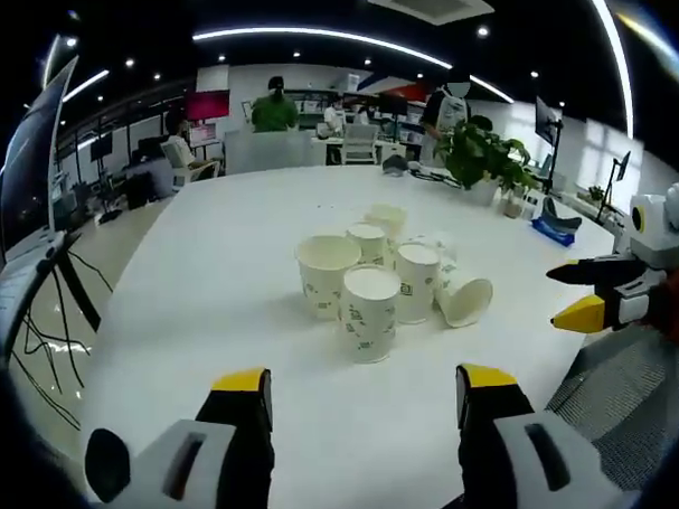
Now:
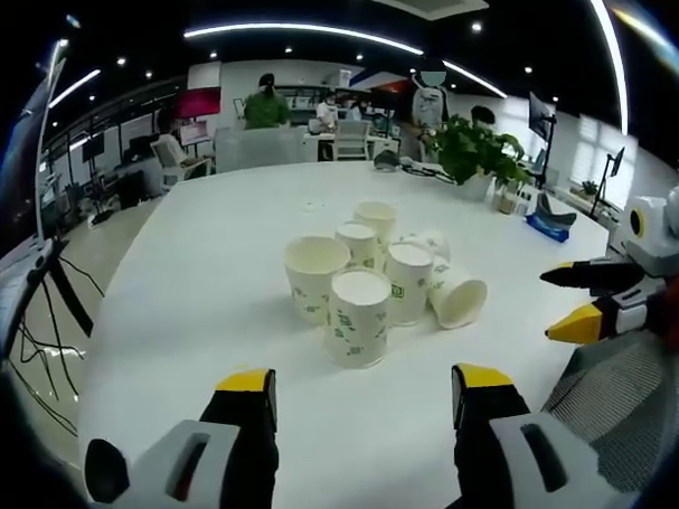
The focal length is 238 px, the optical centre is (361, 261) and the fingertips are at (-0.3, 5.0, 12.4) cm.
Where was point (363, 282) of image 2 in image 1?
[374, 278]
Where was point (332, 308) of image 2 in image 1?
[344, 303]
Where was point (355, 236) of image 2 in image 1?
[365, 236]
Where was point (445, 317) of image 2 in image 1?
[452, 315]
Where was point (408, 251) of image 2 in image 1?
[417, 250]
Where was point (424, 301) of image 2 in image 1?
[431, 300]
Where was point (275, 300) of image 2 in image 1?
[286, 297]
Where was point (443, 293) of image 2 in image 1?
[450, 292]
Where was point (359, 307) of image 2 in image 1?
[370, 301]
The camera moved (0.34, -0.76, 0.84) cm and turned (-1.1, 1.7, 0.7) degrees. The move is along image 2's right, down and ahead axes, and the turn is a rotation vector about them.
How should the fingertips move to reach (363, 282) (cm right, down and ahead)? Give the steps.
In image 1: (374, 278)
Lens distortion: small
With the camera's turn undone = (374, 278) rotated by (1.1, -1.7, -0.7) degrees = (367, 273)
Disparity in y = 273 - 282 = -9 px, too small to triangulate
Estimated depth: about 21.6 cm
Right of the camera = (x - centre x) * depth / focal length = (363 - 361) * 21.6 / 238 = 0.2 cm
Down from the camera = (y - centre y) * depth / focal length = (282 - 261) * 21.6 / 238 = 1.9 cm
From the fingertips = (right, down, depth) - fingertips = (0.2, 1.9, 21.6) - (-0.3, 5.0, 12.4) = (0.5, -3.1, 9.2) cm
Is that point where the fingertips would close? no
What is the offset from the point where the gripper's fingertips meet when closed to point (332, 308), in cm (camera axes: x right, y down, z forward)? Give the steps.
In image 1: (344, 303)
Lens distortion: small
With the camera's turn undone = (344, 303) rotated by (1.1, -1.7, -0.7) degrees = (337, 299)
Disparity in y = 299 - 308 = -9 px, too small to triangulate
Estimated depth: about 20.7 cm
Right of the camera = (x - centre x) * depth / focal length = (332 - 361) * 20.7 / 238 = -2.5 cm
Down from the camera = (y - centre y) * depth / focal length = (308 - 261) * 20.7 / 238 = 4.1 cm
From the fingertips = (right, down, depth) - fingertips = (-2.5, 4.1, 20.7) - (-0.3, 5.0, 12.4) = (-2.2, -0.9, 8.3) cm
Is that point where the fingertips would close? no
